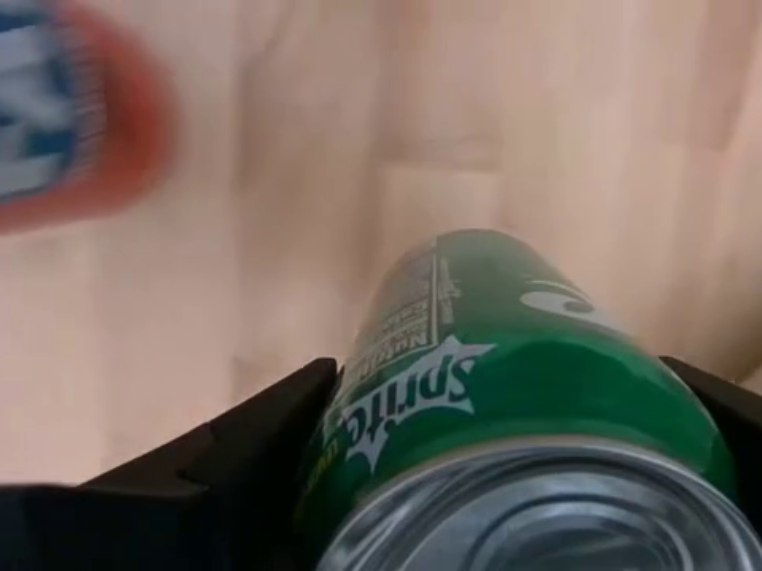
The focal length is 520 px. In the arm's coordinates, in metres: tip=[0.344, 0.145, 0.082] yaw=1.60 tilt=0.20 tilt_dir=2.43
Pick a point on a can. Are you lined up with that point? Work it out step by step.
Can: at (527, 403)
Going straight down, the gripper lands at: (501, 377)
Offset right in the image ~ -0.008 m, after correcting for the viewing angle (in raw pixels, the point is right of the landing spot)
Offset up in the image ~ 0.015 m, after correcting for the viewing angle (in raw pixels, the point is below the landing spot)
Image right, in the arm's axes = (cos(yaw), sin(yaw)) = (cos(1.60), sin(1.60)) = (-0.029, 1.000)
Image up, in the arm's axes = (-sin(yaw), cos(yaw)) = (-1.000, -0.029)
Move = offset right * image right + offset up * image up = -0.008 * (-0.029, 1.000) + 0.015 * (-1.000, -0.029) = (-0.015, -0.008) m
New position = tip + move = (0.344, 0.145) + (-0.015, -0.008) = (0.329, 0.137) m
Length of the move = sqrt((-0.015)**2 + (-0.008)**2) = 0.017 m
Lined up (within 0.02 m)? 0.017 < 0.02, so yes
